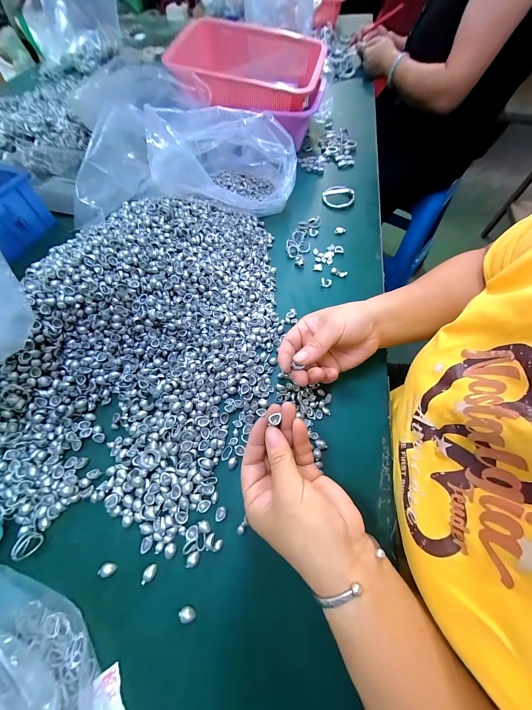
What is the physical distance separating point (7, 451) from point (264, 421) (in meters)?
0.269

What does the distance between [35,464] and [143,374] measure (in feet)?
0.438

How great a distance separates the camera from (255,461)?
211 millimetres

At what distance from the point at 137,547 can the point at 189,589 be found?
0.060 metres

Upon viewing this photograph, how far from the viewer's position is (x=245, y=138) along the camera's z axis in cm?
41.5

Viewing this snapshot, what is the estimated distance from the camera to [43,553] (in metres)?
0.223

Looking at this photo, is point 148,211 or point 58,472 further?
point 148,211

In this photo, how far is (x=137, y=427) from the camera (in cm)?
26.6

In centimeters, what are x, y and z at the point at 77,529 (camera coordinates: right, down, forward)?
(-18.0, 16.7, 23.2)

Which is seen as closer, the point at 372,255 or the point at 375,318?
the point at 375,318

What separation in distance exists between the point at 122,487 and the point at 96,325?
191 millimetres

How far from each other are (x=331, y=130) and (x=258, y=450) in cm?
70.9

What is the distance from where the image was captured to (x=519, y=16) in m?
0.492

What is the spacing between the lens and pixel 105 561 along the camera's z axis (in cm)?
21.9

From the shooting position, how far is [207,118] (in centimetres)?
36.2

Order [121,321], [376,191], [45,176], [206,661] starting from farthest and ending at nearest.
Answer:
[45,176], [376,191], [121,321], [206,661]

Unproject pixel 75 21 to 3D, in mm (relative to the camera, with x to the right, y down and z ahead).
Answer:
(-614, -1070, 780)

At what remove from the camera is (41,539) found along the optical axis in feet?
0.746

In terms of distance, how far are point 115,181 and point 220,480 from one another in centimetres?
49.2

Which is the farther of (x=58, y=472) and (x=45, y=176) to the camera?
(x=45, y=176)

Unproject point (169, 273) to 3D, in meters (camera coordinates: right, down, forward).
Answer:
(-0.132, -0.112, 0.333)

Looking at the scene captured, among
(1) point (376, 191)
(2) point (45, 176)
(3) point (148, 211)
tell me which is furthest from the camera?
(2) point (45, 176)

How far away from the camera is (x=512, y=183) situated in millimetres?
1481
